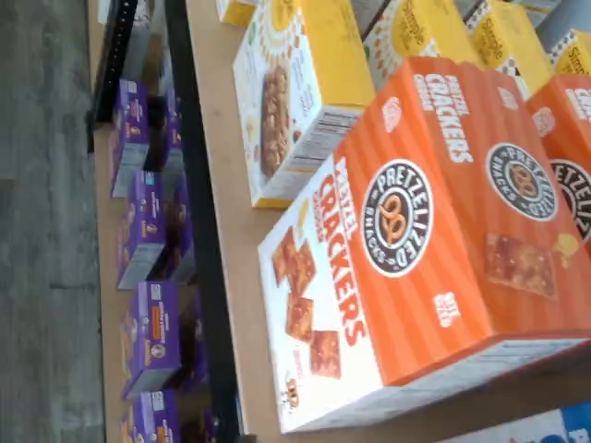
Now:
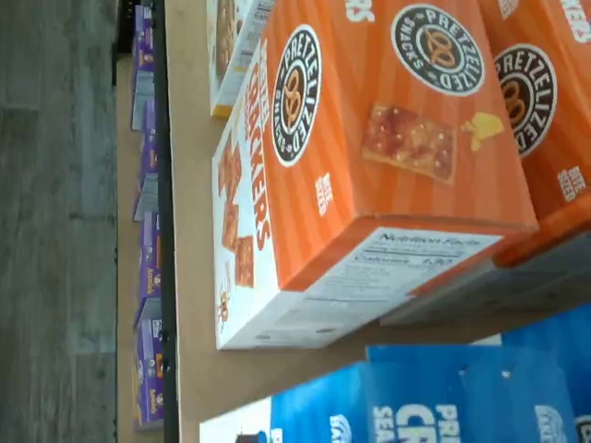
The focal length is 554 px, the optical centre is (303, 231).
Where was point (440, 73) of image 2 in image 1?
[529, 202]
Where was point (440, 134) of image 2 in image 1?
[541, 256]
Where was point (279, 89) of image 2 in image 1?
[371, 206]
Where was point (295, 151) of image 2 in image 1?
[400, 266]
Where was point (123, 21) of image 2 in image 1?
[104, 94]
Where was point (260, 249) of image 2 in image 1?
[351, 345]
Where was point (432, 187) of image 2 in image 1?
[544, 304]
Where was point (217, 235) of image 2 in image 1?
[275, 323]
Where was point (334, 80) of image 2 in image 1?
[451, 215]
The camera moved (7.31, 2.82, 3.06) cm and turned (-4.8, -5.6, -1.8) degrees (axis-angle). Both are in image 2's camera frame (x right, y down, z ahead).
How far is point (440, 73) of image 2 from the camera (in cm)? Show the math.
Same point in image 1: (529, 202)
Lens distortion: small
With the camera's turn undone = (529, 202) rotated by (4.8, 5.6, 1.8) degrees = (599, 161)
Disparity in x = 599 - 440 = 159 px
Pixels from centre = 599 - 303 = 296 px
Depth = (focal length × move right - pixels from centre × move ahead) / disparity = (554 × 7.31 - 296 × 3.06) / 159 = (4049.74 - 905.76) / 159 = 3143.98 / 159 = 19.8 cm
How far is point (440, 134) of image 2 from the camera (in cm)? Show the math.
Same point in image 1: (541, 256)
Lens distortion: small
With the camera's turn undone = (541, 256) rotated by (4.8, 5.6, 1.8) degrees = (608, 218)
Disparity in x = 608 - 440 = 168 px
Pixels from centre = 608 - 303 = 305 px
Depth = (focal length × move right - pixels from centre × move ahead) / disparity = (554 × 7.31 - 305 × 3.06) / 168 = (4049.74 - 933.3) / 168 = 3116.44 / 168 = 18.6 cm
